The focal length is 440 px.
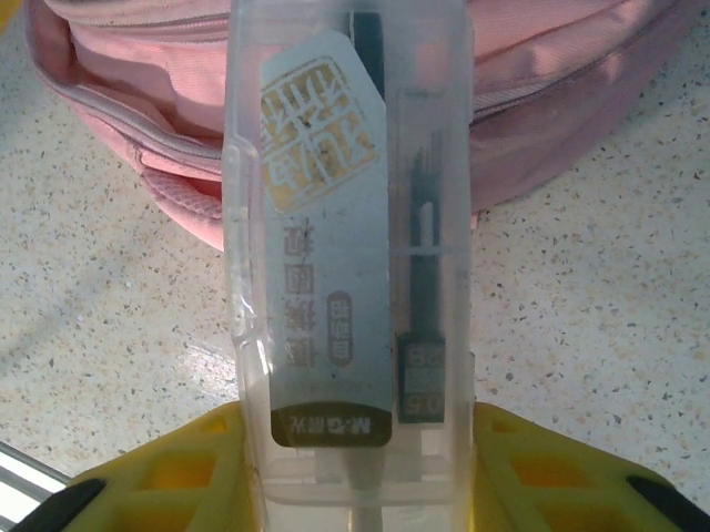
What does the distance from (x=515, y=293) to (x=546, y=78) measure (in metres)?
0.104

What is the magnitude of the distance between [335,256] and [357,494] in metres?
0.043

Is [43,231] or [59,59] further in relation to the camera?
[43,231]

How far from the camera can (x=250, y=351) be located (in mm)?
78

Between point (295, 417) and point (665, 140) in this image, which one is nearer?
point (295, 417)

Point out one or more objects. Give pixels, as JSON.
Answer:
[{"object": "clear school supplies", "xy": [350, 222]}]

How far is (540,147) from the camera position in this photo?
15.7 cm

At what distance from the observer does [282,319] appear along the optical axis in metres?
0.074

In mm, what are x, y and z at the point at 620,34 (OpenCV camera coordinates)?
(81, -72, 131)

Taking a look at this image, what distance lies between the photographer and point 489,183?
0.553 ft

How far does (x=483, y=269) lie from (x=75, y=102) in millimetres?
196

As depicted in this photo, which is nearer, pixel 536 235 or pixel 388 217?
pixel 388 217

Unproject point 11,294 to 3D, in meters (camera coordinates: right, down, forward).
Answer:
(-0.223, 0.015, 0.278)

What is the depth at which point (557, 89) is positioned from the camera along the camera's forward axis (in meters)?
0.141

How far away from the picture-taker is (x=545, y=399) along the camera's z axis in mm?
204

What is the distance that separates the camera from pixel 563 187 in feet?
0.666

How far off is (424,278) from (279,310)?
2.6cm

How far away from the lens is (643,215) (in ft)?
0.641
